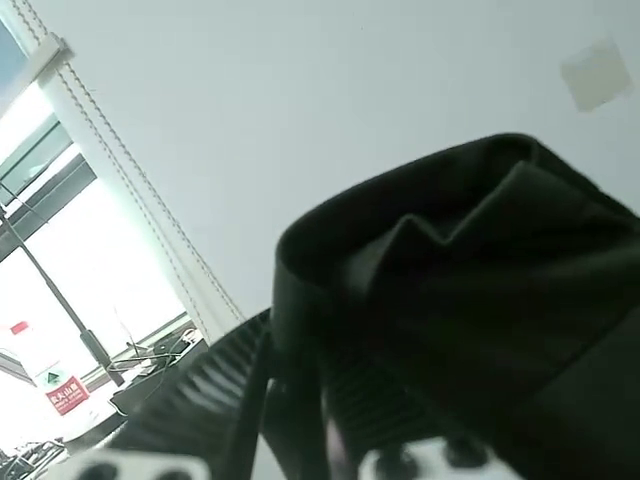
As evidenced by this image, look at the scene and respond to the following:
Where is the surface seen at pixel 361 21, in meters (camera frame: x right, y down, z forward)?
(0.054, -0.273, 0.563)

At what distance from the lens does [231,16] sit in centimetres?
58.2

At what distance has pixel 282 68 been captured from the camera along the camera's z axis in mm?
584

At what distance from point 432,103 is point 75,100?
476 millimetres

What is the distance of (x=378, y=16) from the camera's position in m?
0.560

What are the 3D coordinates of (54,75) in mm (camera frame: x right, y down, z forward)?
(-358, -224, 613)

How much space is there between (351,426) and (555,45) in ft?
1.901

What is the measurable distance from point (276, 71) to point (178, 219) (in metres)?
0.240

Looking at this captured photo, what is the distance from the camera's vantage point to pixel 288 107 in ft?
1.938

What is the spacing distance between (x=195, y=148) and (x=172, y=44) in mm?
136

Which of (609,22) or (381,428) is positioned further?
(609,22)

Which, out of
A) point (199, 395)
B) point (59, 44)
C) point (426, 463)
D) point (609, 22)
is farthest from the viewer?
point (59, 44)

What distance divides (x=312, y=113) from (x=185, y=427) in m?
0.542

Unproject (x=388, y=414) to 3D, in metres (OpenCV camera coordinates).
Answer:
(0.014, 0.035, 0.091)

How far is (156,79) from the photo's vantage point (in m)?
0.604

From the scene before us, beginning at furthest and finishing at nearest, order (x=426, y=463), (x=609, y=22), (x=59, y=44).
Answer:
1. (x=59, y=44)
2. (x=609, y=22)
3. (x=426, y=463)

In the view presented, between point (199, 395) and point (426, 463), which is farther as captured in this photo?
point (199, 395)

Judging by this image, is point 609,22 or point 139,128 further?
point 139,128

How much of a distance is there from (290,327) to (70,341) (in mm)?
871

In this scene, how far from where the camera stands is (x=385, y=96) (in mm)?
574

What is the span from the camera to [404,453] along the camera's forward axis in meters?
0.077

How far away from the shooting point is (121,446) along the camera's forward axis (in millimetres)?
80

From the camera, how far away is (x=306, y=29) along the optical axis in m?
0.573
